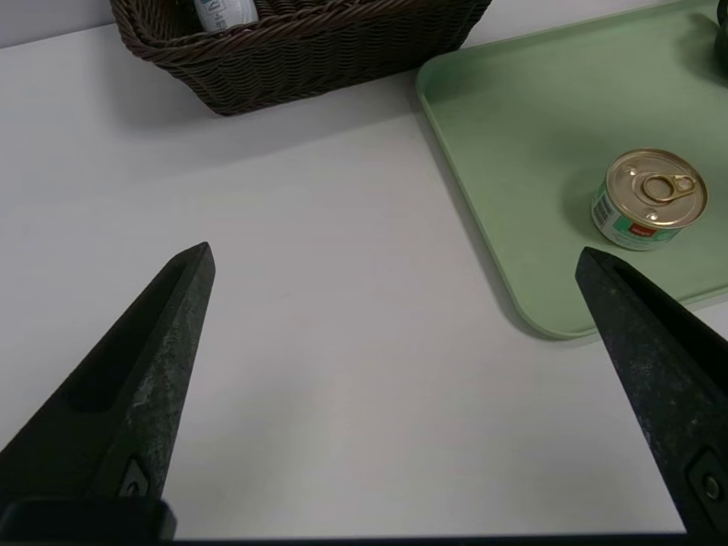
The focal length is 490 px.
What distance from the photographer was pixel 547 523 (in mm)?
275

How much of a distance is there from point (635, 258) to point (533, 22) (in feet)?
0.84

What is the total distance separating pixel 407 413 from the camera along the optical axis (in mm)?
306

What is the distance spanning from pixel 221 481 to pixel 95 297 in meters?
0.16

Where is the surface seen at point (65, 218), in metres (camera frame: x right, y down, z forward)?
(-0.237, -0.043, 0.384)

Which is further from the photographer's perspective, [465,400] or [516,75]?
[516,75]

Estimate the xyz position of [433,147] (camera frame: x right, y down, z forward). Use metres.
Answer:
(0.057, -0.103, 0.400)

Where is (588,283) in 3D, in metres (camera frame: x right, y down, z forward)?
(0.056, 0.003, 0.121)

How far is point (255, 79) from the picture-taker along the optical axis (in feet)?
1.25

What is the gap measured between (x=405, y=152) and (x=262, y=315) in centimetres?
17.5

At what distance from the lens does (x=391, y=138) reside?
0.41 meters

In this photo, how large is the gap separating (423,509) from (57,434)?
9.97 inches

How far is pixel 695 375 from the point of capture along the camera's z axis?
82 millimetres

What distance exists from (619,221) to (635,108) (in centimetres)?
13.9

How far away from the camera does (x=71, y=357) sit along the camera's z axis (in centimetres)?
33.2

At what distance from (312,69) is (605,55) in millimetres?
262

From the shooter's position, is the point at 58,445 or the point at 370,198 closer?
the point at 58,445

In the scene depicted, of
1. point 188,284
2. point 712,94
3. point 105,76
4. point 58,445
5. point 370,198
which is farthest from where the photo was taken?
point 105,76

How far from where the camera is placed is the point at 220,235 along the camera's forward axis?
371 mm

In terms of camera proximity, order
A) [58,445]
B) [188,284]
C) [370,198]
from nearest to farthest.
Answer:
[58,445] < [188,284] < [370,198]

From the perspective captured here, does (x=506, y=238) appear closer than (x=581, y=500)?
No

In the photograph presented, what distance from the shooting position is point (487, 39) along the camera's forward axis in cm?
45.5

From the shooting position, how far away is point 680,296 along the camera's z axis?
33.1 cm
